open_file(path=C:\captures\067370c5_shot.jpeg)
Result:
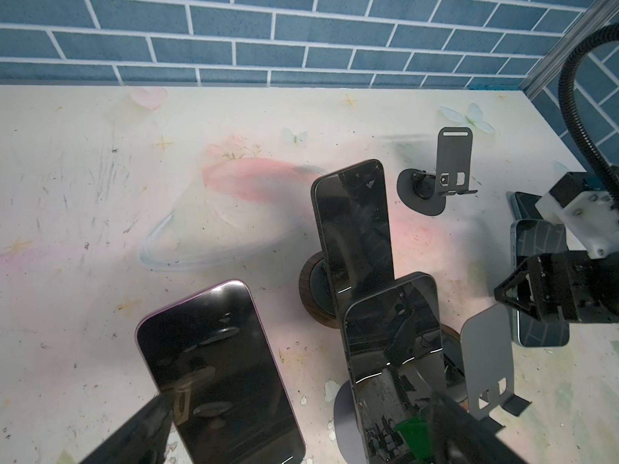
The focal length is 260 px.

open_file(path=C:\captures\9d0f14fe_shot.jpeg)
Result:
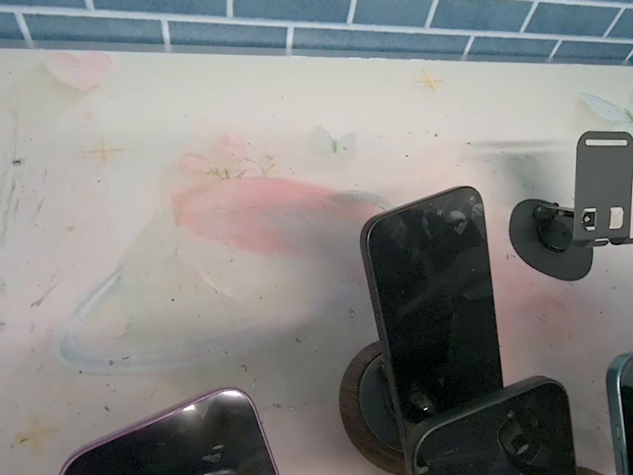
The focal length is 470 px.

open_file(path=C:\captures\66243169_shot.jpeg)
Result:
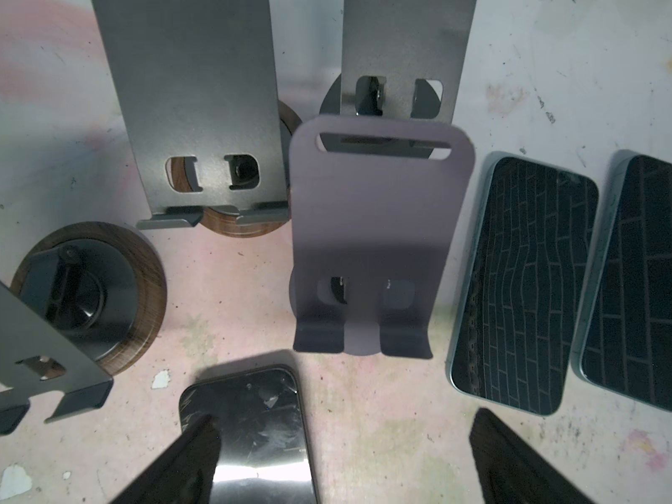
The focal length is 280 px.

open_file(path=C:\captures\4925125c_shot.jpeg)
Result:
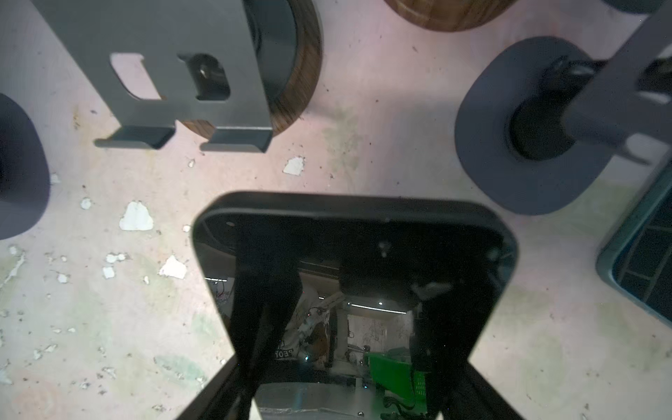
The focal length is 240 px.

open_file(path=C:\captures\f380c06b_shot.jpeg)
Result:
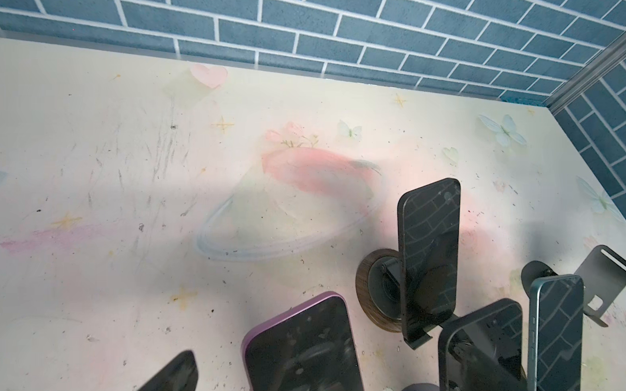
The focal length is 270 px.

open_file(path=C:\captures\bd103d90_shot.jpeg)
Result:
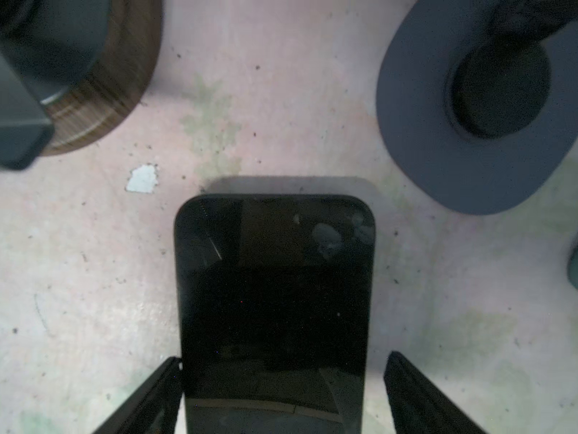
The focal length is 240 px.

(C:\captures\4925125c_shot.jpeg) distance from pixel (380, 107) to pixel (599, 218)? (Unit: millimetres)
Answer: 134 mm
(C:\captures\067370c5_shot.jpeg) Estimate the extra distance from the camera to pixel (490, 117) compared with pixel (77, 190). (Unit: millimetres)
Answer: 267 mm
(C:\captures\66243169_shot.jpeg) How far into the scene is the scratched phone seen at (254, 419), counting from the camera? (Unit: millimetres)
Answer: 165 mm
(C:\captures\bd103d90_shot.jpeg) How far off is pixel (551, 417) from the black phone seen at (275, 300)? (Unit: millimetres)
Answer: 148 mm
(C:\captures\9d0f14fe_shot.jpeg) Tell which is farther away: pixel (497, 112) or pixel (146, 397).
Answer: pixel (497, 112)
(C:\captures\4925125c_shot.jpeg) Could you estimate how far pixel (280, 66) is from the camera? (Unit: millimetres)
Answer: 119 mm
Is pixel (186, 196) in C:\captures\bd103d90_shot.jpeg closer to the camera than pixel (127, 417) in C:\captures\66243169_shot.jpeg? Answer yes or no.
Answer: yes
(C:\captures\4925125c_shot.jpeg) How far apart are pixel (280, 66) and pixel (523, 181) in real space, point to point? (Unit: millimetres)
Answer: 142 mm
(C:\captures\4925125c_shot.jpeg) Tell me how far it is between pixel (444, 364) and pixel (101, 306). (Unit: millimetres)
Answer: 198 mm
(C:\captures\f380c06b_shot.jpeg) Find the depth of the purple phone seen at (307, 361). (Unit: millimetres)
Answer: 165 mm
